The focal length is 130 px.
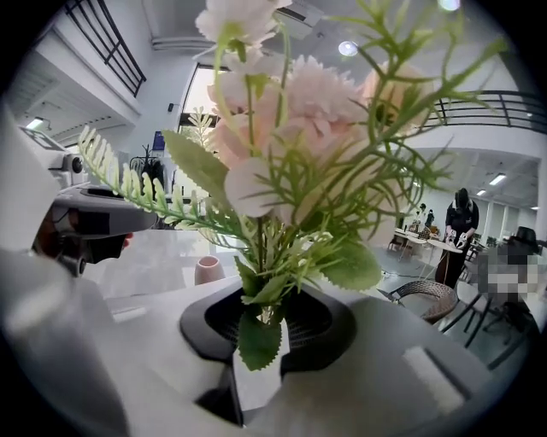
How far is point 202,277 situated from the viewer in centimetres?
17.0

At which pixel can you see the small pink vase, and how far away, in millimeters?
(208, 270), 172 millimeters

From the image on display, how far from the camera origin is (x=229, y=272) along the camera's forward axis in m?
0.36

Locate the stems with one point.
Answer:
(268, 314)
